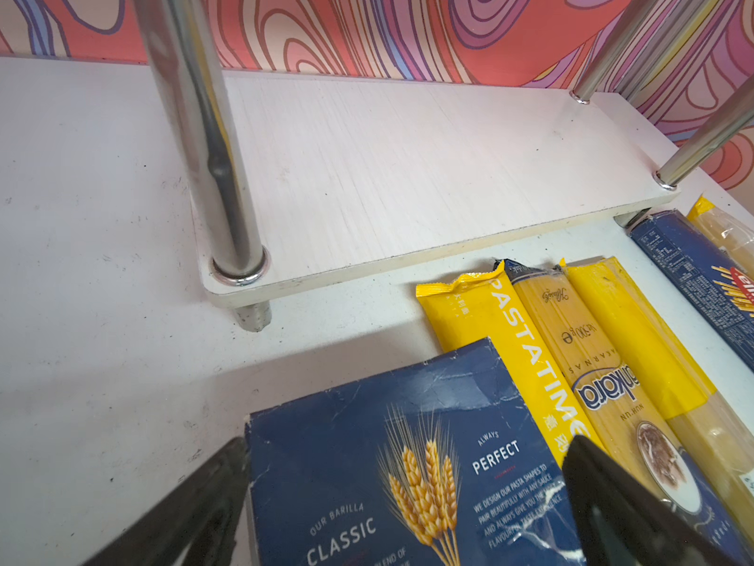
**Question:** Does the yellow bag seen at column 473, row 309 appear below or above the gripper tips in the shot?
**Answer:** Above

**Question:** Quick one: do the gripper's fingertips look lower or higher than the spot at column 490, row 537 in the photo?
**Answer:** Higher

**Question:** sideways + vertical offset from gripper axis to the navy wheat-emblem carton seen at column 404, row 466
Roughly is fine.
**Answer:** Left by 1 millimetre and down by 52 millimetres

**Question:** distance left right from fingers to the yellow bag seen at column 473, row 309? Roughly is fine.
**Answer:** Right by 55 millimetres

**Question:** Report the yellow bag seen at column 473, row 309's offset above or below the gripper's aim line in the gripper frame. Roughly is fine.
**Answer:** Down by 48 millimetres

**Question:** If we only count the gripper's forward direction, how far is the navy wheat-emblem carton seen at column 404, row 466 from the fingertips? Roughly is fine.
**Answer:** Around 34 millimetres

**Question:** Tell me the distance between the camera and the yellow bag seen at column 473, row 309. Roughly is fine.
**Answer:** Around 254 millimetres

